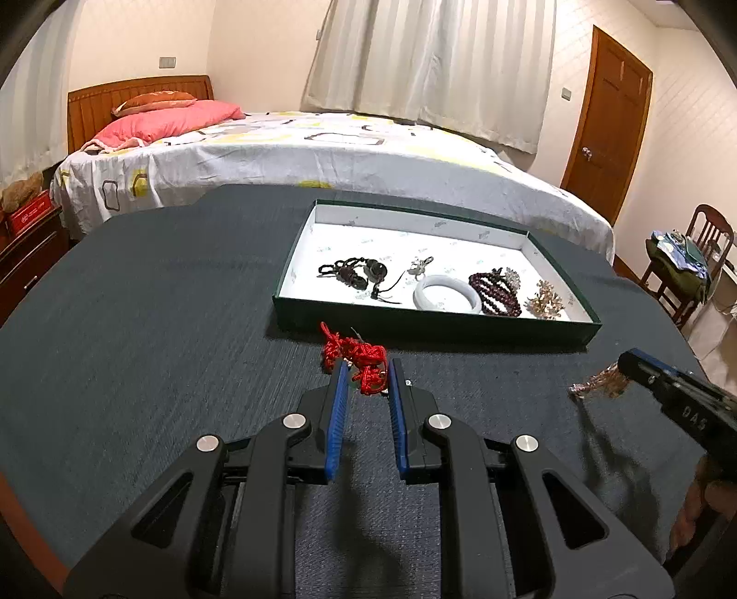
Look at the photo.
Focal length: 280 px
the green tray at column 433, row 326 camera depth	21.9 cm.
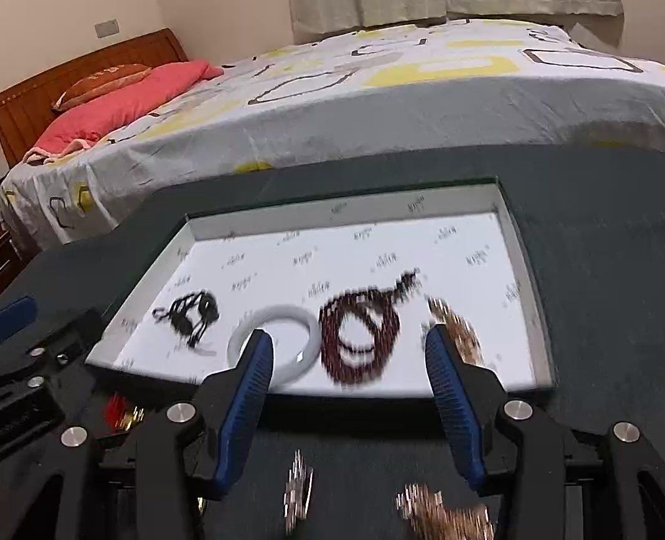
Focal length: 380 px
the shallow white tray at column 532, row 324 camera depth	20.8 cm.
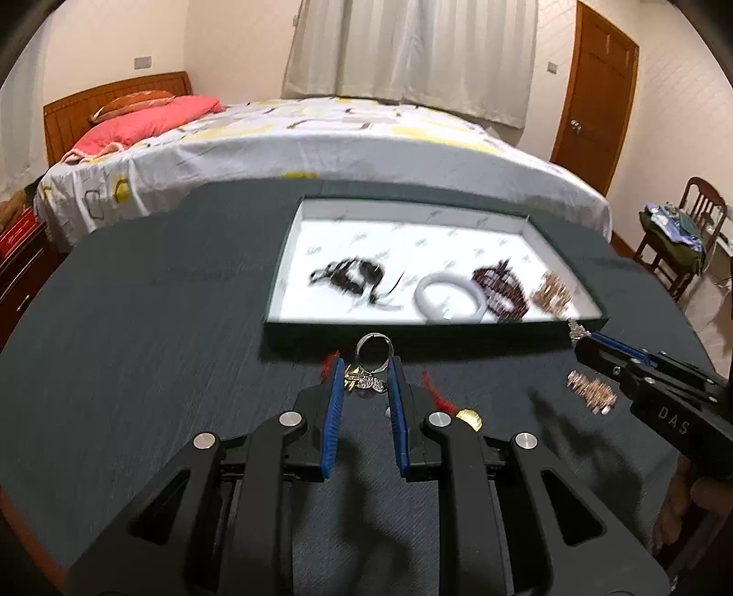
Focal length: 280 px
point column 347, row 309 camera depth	24.2 cm.
